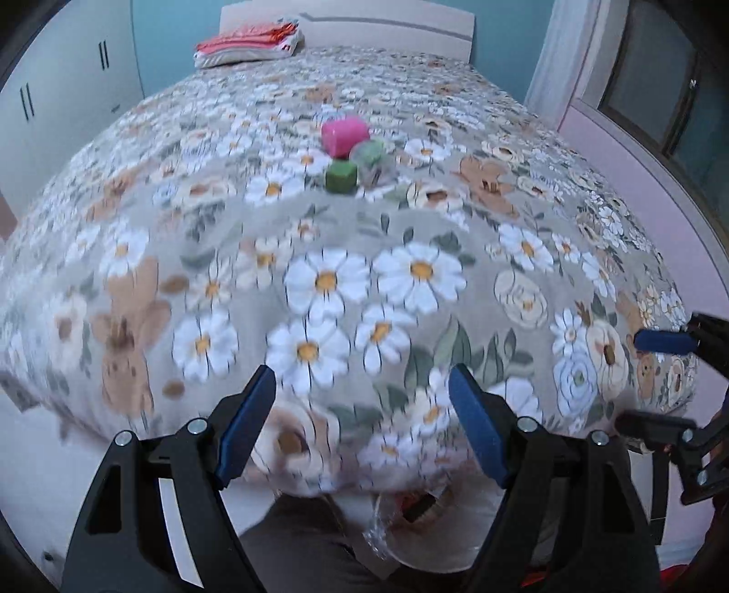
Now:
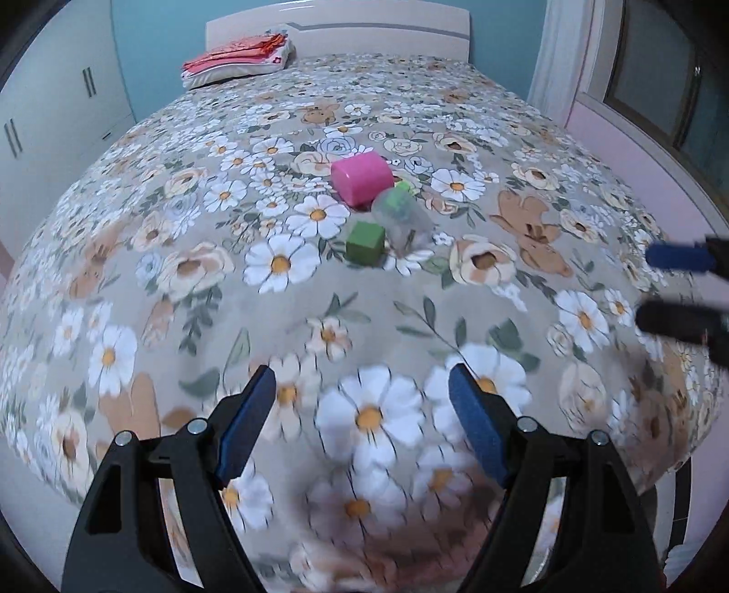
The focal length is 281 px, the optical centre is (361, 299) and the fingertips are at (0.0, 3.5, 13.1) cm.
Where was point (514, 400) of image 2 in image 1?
[451, 284]
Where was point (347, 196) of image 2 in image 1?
[332, 148]
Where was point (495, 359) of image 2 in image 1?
[435, 254]
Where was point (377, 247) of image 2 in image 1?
[349, 178]
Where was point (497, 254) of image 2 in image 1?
[448, 192]
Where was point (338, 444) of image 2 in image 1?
[299, 297]
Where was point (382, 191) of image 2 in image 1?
[358, 143]
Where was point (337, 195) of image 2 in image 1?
[324, 150]
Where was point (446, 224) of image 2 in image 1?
[410, 172]
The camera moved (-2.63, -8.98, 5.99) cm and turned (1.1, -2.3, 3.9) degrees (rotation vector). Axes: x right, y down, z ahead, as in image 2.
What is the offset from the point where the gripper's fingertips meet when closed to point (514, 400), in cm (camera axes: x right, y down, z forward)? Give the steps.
In image 1: (451, 284)
Lens distortion: too large to triangulate
Estimated depth ≈ 17.4 cm
Right of the camera ≈ 11.2 cm
Down from the camera ≈ 7.4 cm
From the fingertips = (right, down, depth) - fingertips = (11.2, 7.4, 17.4) - (0.0, 3.5, 13.1) = (11.2, 3.9, 4.3) cm
Between the fingers? no
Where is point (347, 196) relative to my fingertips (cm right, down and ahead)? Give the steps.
In image 1: (332, 148)
Lens distortion: too large to triangulate
Estimated depth ≈ 30.8 cm
Right of the camera ≈ -1.6 cm
Down from the camera ≈ -11.9 cm
From the fingertips = (right, down, depth) - fingertips = (-1.6, -11.9, 30.8) - (0.0, 3.5, 13.1) = (-1.6, -15.4, 17.7) cm
Between the fingers? no
